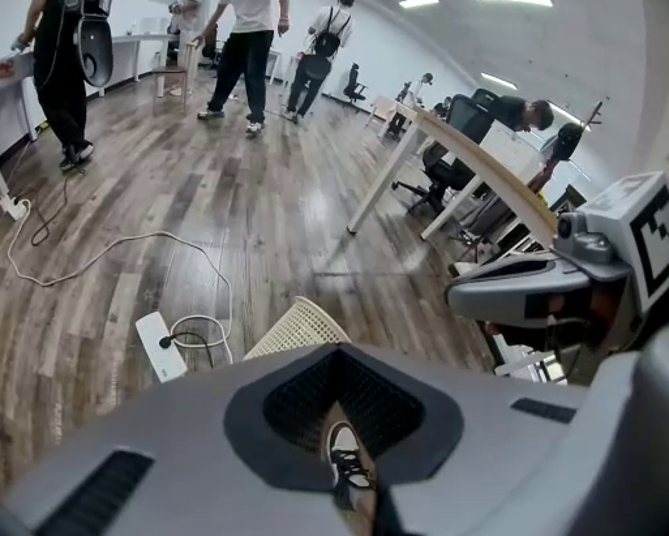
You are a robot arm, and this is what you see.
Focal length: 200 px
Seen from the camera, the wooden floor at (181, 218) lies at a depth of 76 cm.
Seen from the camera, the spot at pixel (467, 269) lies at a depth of 137 cm.
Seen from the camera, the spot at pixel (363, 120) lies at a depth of 377 cm.
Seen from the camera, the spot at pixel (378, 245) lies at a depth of 122 cm.
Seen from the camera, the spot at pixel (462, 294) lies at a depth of 13 cm.
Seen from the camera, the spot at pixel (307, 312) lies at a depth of 54 cm.
